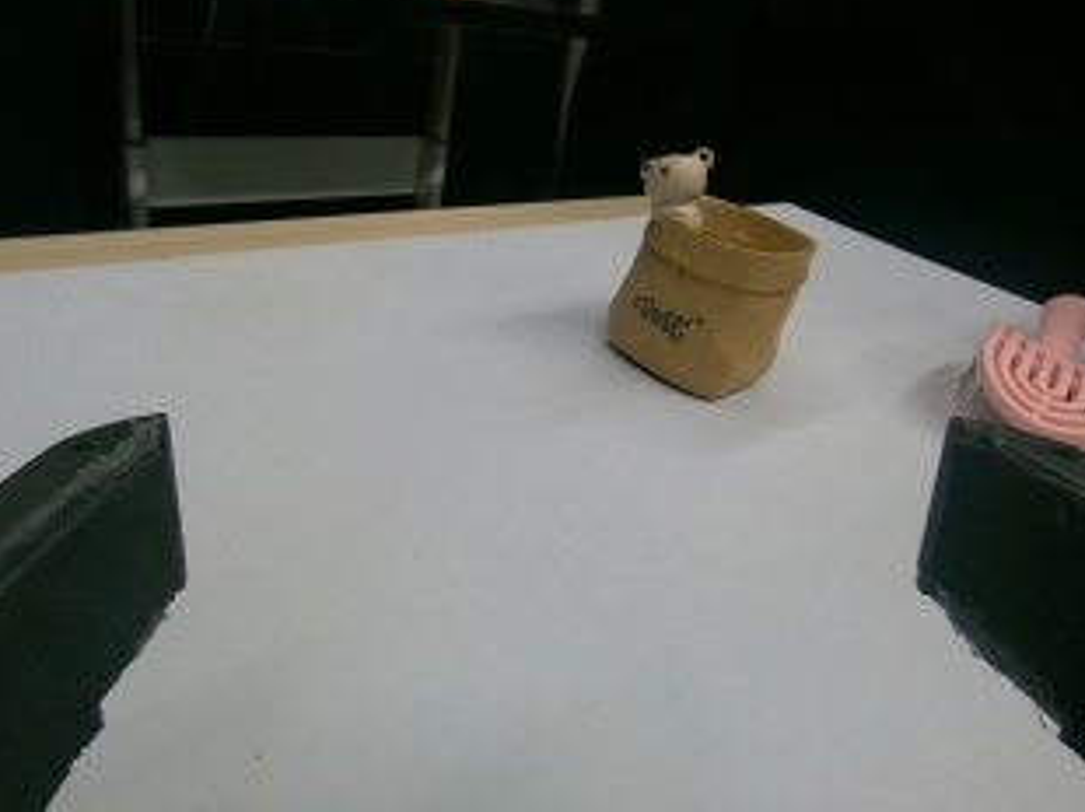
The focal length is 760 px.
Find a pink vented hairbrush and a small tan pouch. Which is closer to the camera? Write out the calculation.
Pink vented hairbrush: at (1058, 379), depth ≈ 38.3 cm
Small tan pouch: at (708, 299), depth ≈ 34.2 cm
Compare the depths: 34.2 < 38.3
Closer: small tan pouch
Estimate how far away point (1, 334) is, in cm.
30.7
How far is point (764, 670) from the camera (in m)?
0.225
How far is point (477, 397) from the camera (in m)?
0.333
